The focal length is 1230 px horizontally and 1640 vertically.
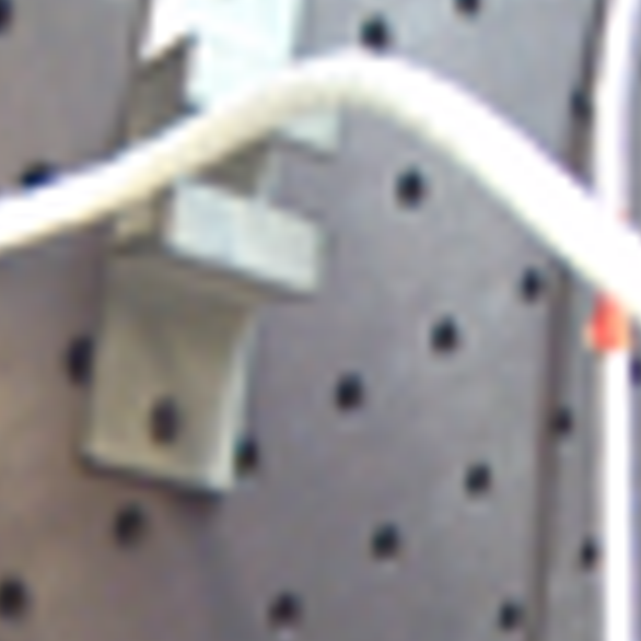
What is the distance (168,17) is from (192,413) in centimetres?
5.5

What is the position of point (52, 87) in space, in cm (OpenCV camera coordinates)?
(-4.9, -3.2, 21.7)

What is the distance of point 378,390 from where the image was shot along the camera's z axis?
0.25m

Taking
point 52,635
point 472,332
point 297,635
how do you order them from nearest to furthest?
1. point 52,635
2. point 297,635
3. point 472,332

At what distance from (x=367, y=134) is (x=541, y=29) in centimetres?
5.0

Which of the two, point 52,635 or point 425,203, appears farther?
point 425,203

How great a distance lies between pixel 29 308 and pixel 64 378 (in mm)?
12

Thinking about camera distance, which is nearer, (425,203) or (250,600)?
(250,600)

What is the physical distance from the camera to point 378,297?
250mm

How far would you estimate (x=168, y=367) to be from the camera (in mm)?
224

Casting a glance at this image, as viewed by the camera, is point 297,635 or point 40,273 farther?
point 297,635

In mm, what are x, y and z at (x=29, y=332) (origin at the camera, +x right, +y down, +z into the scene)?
(-52, 1, 215)

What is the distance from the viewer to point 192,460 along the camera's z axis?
22.6 cm

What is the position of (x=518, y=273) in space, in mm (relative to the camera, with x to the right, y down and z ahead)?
(43, -8, 267)

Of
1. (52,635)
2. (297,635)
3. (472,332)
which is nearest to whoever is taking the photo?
(52,635)

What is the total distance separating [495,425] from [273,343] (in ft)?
0.18

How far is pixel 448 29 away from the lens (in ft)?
0.85

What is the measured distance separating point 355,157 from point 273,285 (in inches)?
1.75

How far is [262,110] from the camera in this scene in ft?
0.57

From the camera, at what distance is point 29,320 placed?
21.5cm

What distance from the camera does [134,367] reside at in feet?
0.72

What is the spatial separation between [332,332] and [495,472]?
0.05 metres

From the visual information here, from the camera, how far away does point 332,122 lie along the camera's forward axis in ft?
0.70
